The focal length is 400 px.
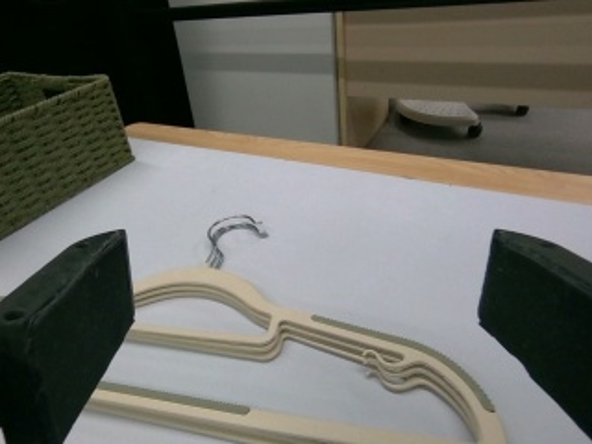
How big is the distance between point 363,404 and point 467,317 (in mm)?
102

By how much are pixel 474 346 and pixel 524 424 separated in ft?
0.173

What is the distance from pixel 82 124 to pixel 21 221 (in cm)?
13.9

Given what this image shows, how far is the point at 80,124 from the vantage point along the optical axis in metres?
0.488

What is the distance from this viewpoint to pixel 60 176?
0.476m

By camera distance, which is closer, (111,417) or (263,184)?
(111,417)

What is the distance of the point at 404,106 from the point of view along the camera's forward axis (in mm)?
1919

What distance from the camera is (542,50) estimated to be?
3.922ft

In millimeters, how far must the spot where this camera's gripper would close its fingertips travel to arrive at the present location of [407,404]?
177

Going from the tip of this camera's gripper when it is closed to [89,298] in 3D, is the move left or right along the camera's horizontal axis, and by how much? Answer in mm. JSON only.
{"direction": "left", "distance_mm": 40}

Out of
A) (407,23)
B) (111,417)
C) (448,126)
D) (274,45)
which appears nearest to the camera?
(111,417)

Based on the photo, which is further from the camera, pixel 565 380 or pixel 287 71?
pixel 287 71

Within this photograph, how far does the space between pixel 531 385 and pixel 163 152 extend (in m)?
0.516

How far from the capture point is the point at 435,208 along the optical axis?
15.84 inches

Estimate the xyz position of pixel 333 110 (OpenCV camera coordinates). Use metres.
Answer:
(0.144, -0.434, 1.571)

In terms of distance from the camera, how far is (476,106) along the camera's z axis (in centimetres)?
205.1

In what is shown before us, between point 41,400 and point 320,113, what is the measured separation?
1615 mm

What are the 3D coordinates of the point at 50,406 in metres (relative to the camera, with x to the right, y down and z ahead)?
(-0.039, 0.029, 0.060)

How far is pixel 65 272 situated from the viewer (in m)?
0.070

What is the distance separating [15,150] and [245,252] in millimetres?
290

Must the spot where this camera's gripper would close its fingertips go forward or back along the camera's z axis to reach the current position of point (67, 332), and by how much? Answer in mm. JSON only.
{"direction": "back", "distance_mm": 47}

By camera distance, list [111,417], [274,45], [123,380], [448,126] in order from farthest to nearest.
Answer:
[448,126], [274,45], [123,380], [111,417]

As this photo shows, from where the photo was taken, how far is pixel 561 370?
77 mm

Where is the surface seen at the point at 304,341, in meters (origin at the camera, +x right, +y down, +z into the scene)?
(0.005, 0.084, 0.286)

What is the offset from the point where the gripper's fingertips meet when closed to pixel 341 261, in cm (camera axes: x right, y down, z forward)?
(3.7, 2.8, 24.0)

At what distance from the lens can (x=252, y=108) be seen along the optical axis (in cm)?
170.9
